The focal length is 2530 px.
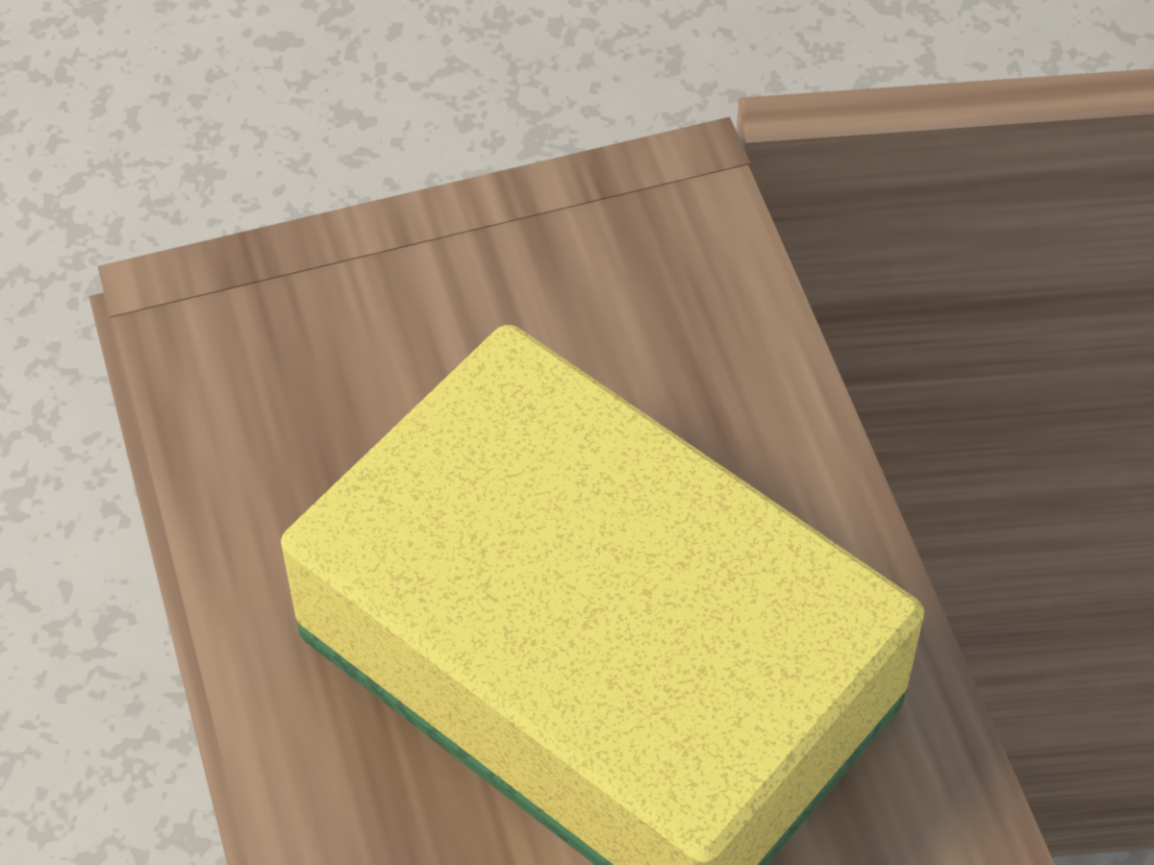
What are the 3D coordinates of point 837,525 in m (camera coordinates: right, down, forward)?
(0.055, 0.020, 0.534)

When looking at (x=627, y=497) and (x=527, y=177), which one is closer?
(x=627, y=497)

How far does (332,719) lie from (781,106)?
0.619ft

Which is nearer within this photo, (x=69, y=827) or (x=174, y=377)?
(x=174, y=377)

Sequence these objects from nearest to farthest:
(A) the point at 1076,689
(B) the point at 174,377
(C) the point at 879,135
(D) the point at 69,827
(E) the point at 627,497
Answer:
(E) the point at 627,497 → (B) the point at 174,377 → (C) the point at 879,135 → (A) the point at 1076,689 → (D) the point at 69,827

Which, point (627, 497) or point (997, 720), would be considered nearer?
point (627, 497)

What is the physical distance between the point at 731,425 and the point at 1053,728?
36.4 centimetres

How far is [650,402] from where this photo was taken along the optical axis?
1.810ft

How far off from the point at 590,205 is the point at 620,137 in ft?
1.94

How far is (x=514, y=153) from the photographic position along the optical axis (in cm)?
116.2

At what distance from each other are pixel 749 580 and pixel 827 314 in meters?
0.18

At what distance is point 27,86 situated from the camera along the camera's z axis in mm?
1185

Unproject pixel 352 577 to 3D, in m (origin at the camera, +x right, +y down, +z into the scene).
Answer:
(-0.043, 0.028, 0.483)

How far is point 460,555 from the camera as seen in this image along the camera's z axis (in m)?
0.49

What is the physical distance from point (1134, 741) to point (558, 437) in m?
0.45

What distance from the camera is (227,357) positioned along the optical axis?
0.56 meters

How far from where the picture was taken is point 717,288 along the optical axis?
1.866 feet

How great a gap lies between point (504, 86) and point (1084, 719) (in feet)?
1.51

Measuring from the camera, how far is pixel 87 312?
1113mm

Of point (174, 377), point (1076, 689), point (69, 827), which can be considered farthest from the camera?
point (69, 827)

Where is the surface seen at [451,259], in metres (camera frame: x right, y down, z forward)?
(-0.028, -0.039, 0.573)

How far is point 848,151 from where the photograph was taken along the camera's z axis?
59.9 centimetres

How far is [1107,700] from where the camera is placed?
857 mm
